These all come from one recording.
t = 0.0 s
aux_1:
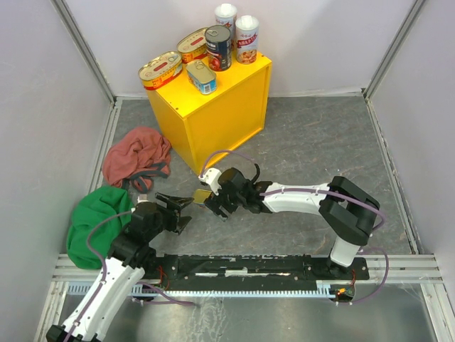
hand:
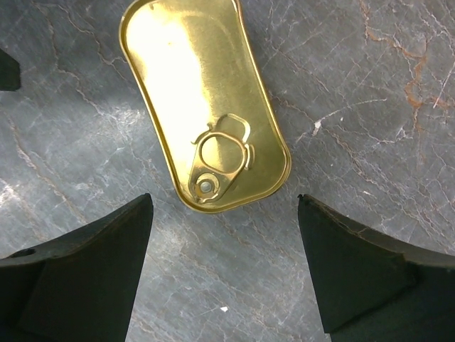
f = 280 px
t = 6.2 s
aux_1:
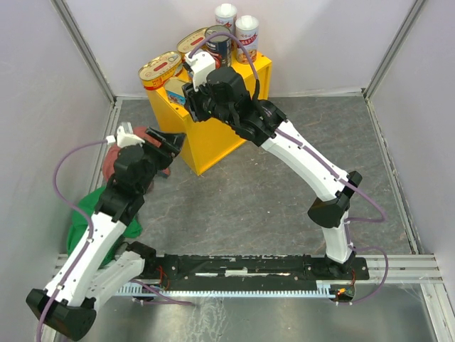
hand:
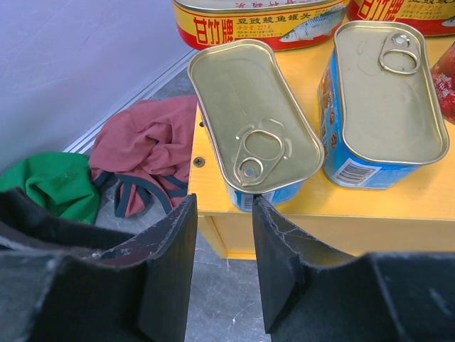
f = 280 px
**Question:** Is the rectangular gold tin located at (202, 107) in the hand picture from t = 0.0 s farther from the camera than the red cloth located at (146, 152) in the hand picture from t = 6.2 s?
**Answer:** No.

